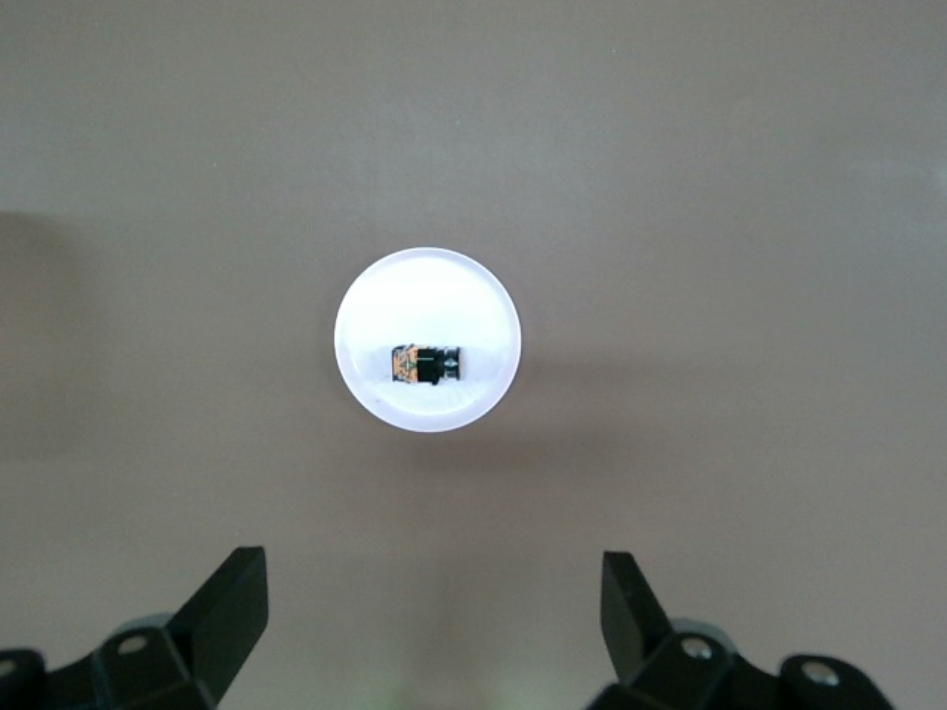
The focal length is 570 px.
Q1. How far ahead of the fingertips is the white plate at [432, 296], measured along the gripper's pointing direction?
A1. 42.6 centimetres

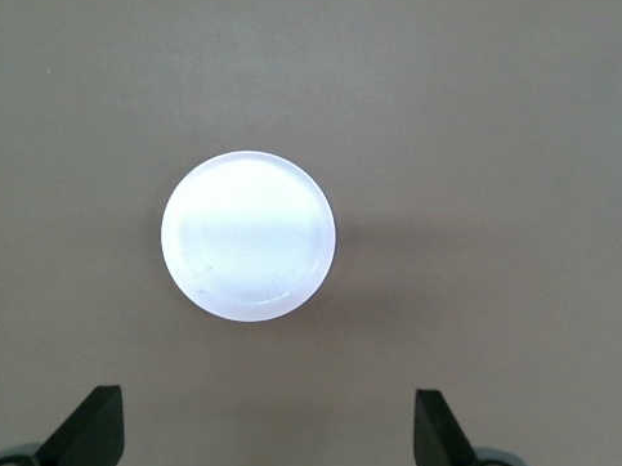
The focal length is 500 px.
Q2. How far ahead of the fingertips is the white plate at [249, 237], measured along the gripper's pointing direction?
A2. 38.8 centimetres

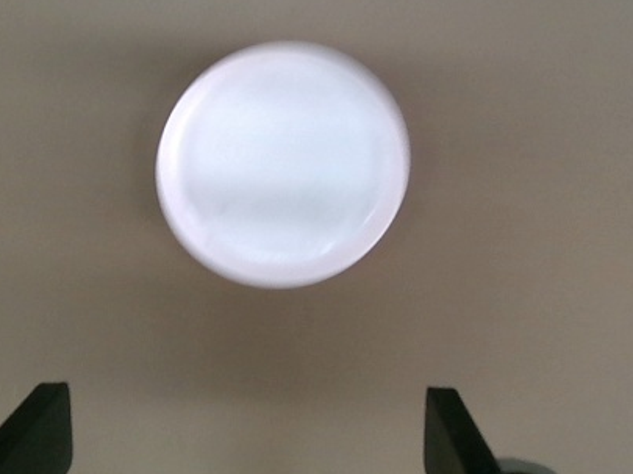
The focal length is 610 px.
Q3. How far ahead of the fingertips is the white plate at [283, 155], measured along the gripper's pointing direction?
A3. 30.5 centimetres

